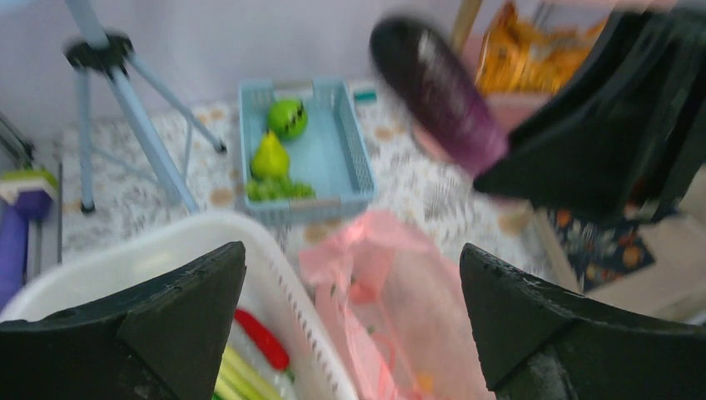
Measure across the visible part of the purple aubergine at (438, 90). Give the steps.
Actual size ~ 3.9 cm
Opposite edges: (411, 113), (465, 70)
Size in the image = sqrt((465 - 411)**2 + (113 - 70)**2) = 69 px
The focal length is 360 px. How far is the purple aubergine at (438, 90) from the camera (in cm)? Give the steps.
Depth = focal length * actual size / size in the image = 360 * 3.9 / 69 = 20.3 cm
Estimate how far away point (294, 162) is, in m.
0.695
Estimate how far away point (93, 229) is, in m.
0.568
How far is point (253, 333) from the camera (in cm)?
49.1
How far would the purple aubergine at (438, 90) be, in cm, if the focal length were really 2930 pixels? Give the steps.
Depth = focal length * actual size / size in the image = 2930 * 3.9 / 69 = 165.6 cm
